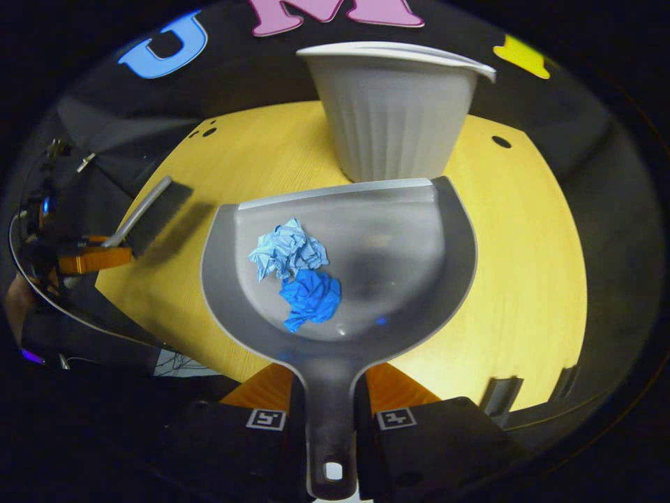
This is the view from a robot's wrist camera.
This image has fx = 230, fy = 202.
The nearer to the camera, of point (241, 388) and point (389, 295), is point (241, 388).
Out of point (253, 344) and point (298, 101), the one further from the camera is point (298, 101).
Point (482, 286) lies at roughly 16.8 centimeters from the camera.
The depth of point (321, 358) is 11.8 centimeters.
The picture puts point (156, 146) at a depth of 35.5 centimeters.
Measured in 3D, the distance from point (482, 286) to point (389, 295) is 9.7 centimeters.
